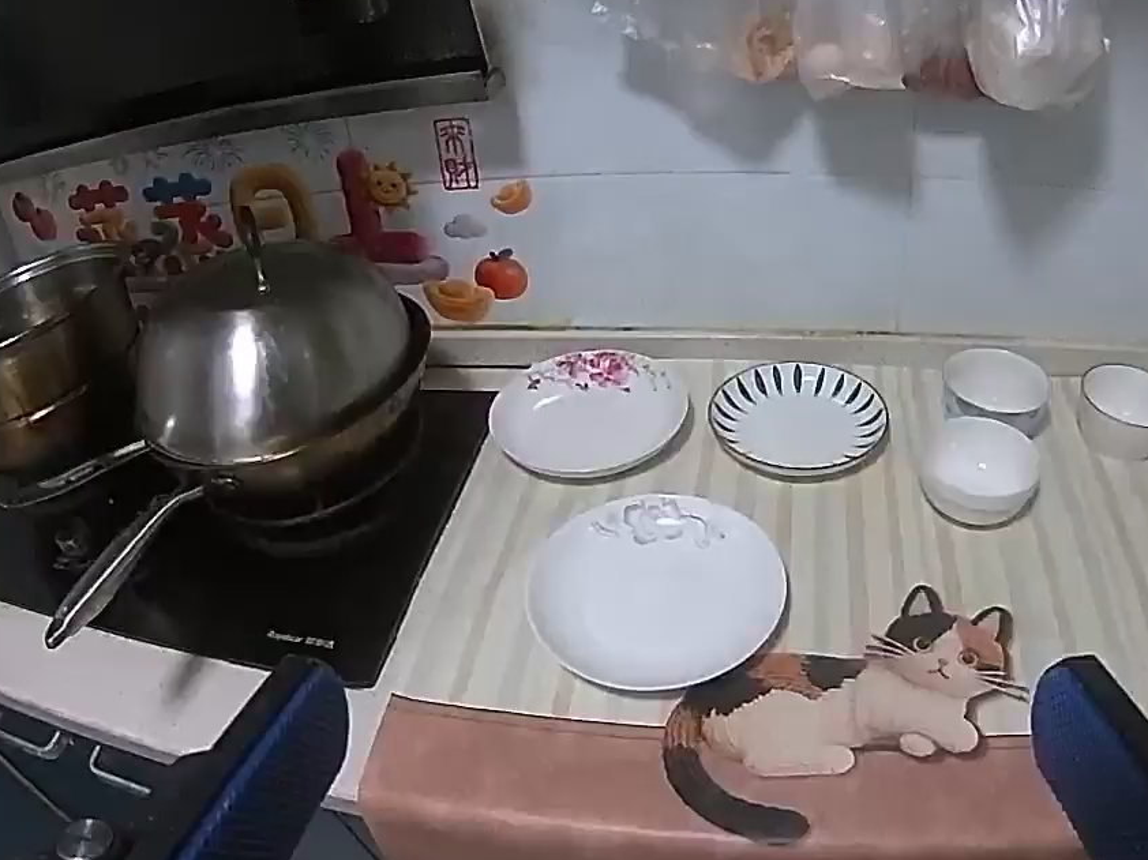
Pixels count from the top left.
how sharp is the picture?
a bit soft and grainy
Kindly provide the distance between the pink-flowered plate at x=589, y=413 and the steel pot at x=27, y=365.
Straight line: 60.1 centimeters.
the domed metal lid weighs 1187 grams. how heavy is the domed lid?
the domed lid weighs 1187 grams.
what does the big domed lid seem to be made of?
shiny metal, probably stainless steel
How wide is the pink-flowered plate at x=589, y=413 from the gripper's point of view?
My estimate is 20.5 centimeters.
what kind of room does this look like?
it looks like a home kitchen, with a cooktop next to a covered counter.
